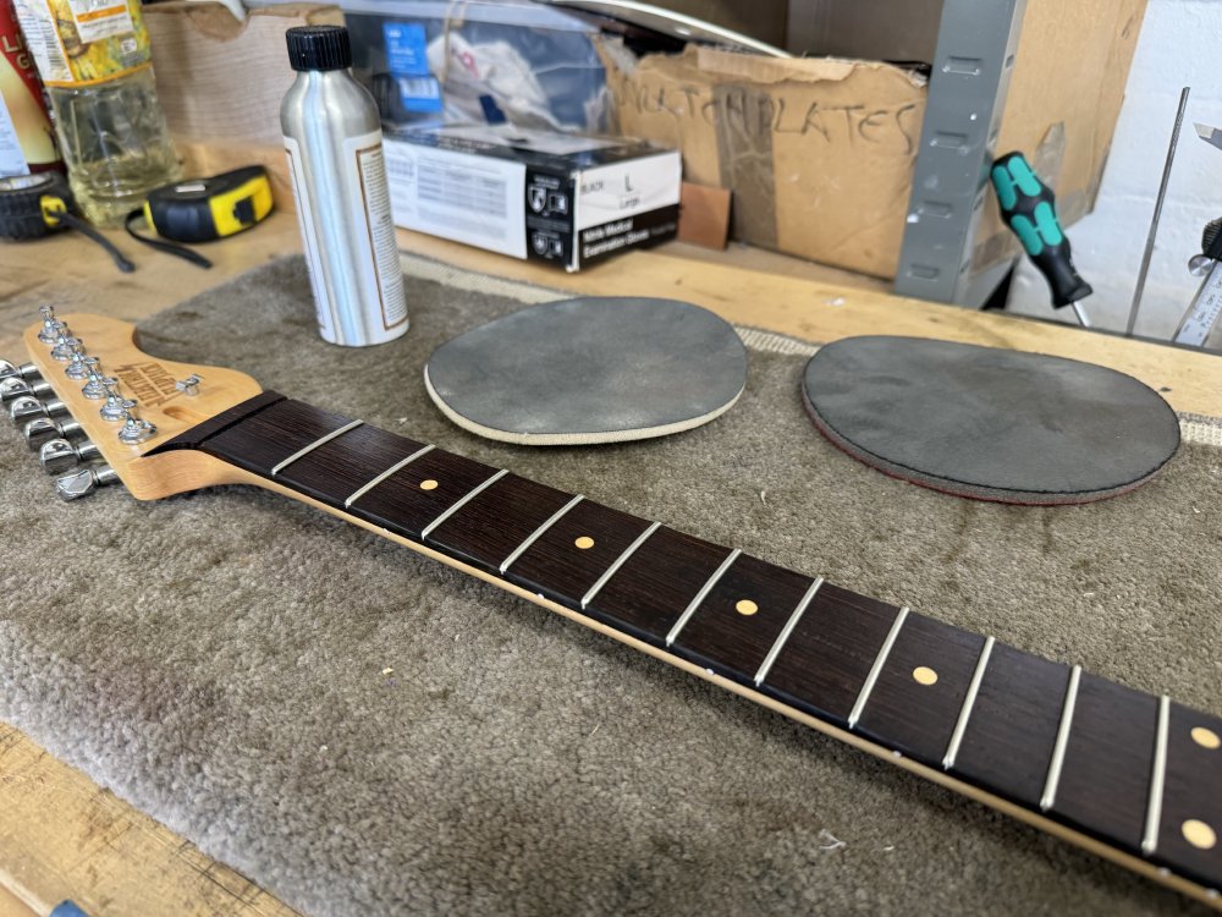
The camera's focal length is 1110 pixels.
> From the camera, how far is the black rubber object near 990,421?
around 449 millimeters
> How far away does the aluminium bottle near 341,192 sit from the point where this was shot?
around 500 millimeters
> What's the z-distance of pixel 544,416 from the camera?
around 460 millimeters
